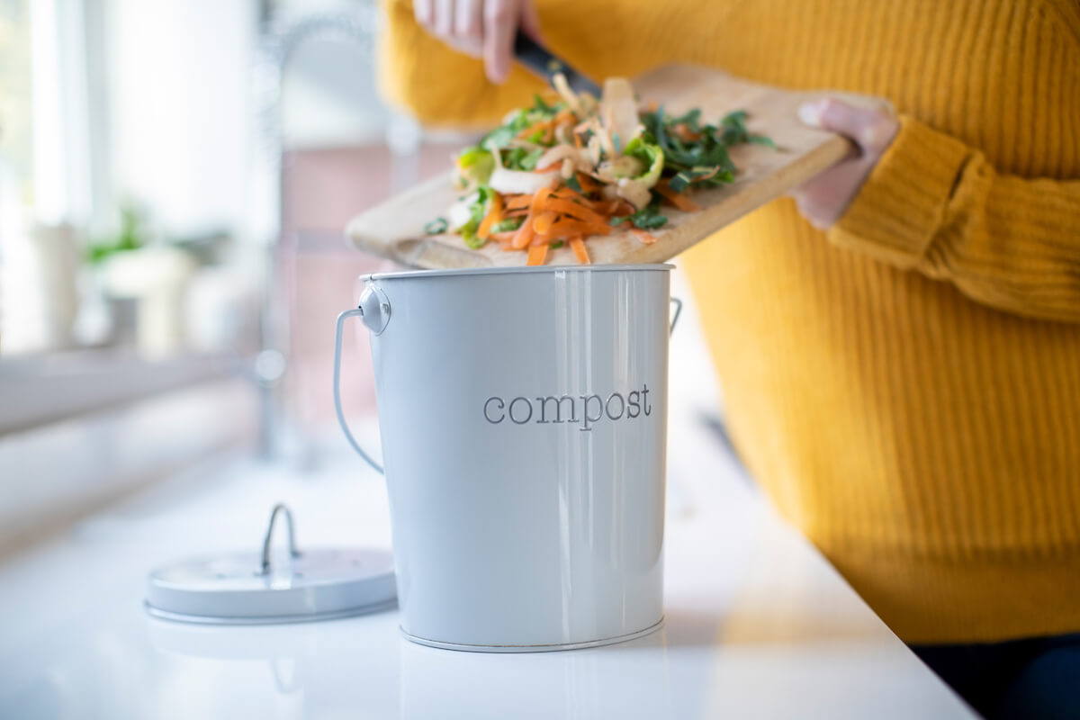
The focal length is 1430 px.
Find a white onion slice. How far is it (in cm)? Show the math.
Location: (520, 180)
Edges: (488, 182), (561, 176)
Span in the image = sqrt((561 - 488)^2 + (182 - 176)^2) = 73 px
True span ≈ 4.4 cm
Distance from the camera = focal length * true span / span in the image = 1430 * 4.4 / 73 = 86.2 cm
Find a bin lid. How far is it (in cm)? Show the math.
Location: (274, 585)
Edges: (146, 591), (392, 577)
Span in the image = sqrt((392 - 146)^2 + (591 - 577)^2) = 246 px
True span ≈ 15.6 cm
Distance from the camera = focal length * true span / span in the image = 1430 * 15.6 / 246 = 90.7 cm
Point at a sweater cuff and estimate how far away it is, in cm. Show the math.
Location: (903, 196)
Edges: (866, 254), (944, 134)
Span in the image = sqrt((944 - 866)^2 + (254 - 134)^2) = 143 px
True span ≈ 10.1 cm
Distance from the camera = focal length * true span / span in the image = 1430 * 10.1 / 143 = 101.0 cm
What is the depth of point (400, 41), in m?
1.299
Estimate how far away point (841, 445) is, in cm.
116.7
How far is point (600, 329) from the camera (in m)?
0.785
